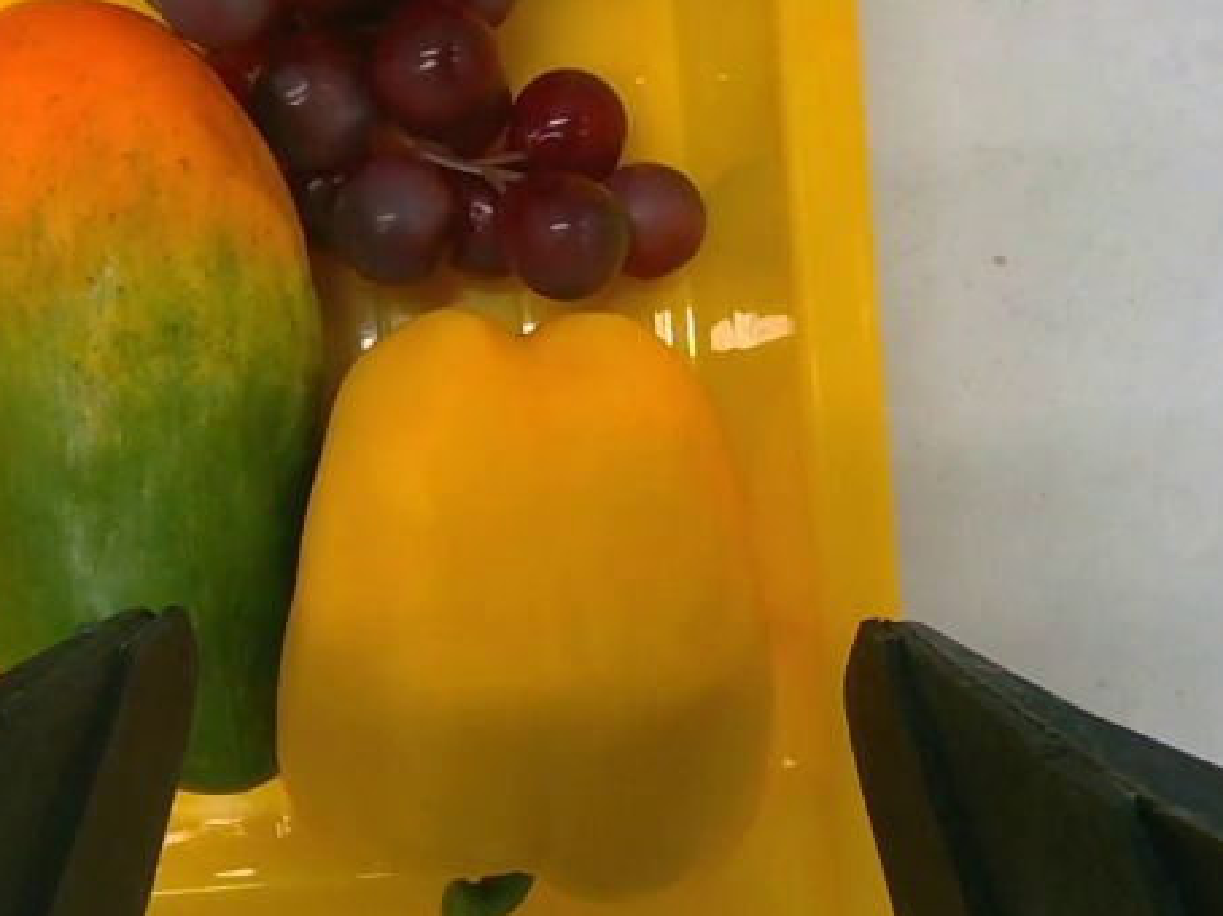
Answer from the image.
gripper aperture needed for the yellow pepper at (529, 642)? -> 0.066 meters.
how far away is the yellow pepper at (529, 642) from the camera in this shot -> 0.153 meters.
